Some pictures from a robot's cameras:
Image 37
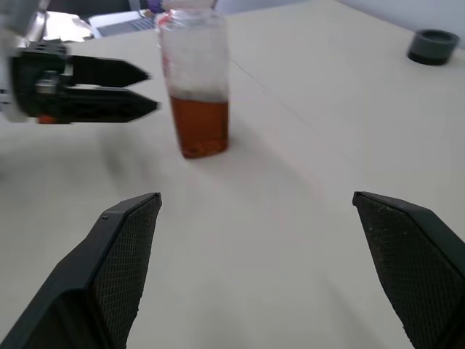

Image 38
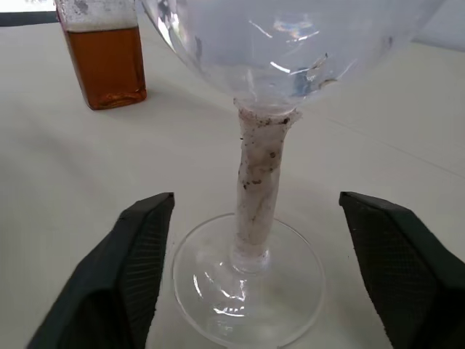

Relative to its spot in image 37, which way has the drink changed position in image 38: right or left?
left
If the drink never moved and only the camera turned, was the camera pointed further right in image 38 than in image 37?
yes
